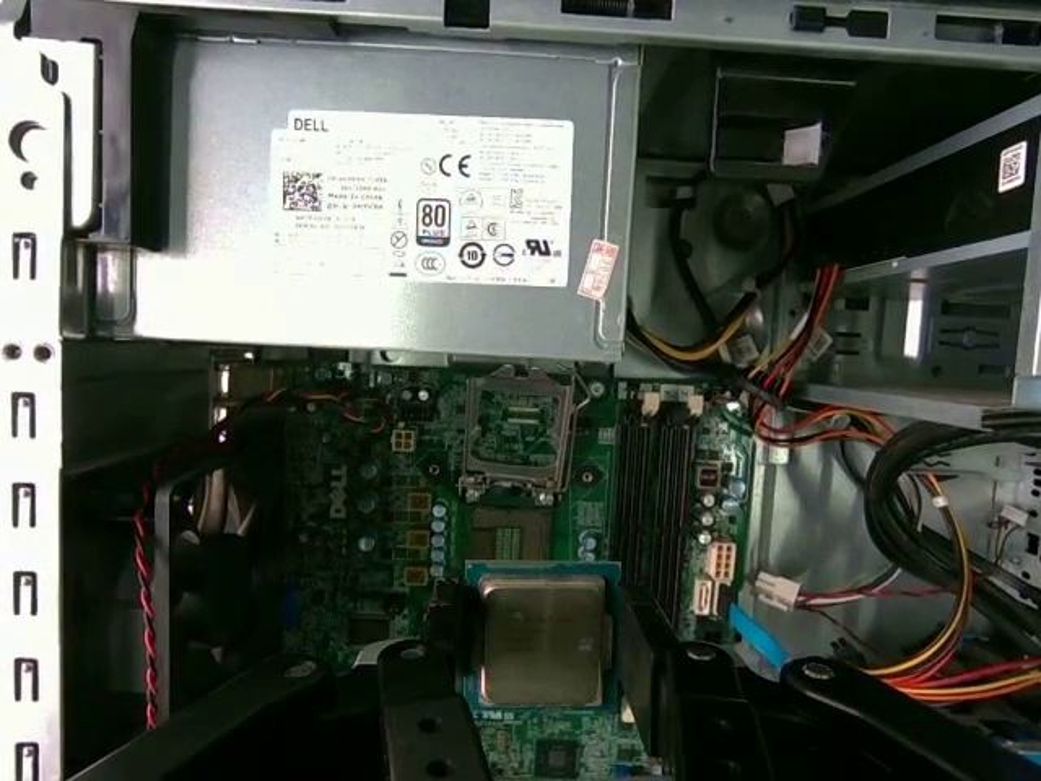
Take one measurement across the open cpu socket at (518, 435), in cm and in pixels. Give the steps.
Physical span ≈ 5.4 cm
Edge pixels: (515, 485), (522, 375)
Span in pixels = √((522 − 515)² + (485 − 375)²) = 110 px
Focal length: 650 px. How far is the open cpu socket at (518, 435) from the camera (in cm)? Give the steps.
Distance = focal length × physical span ÷ span in pixels = 650 × 5.4 ÷ 110 = 31.9 cm
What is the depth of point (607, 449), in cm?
31.5
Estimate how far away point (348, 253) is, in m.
0.167
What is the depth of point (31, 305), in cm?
15.2
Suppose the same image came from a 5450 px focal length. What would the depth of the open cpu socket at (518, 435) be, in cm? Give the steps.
Distance = focal length × physical span ÷ span in pixels = 5450 × 5.4 ÷ 110 = 267.5 cm
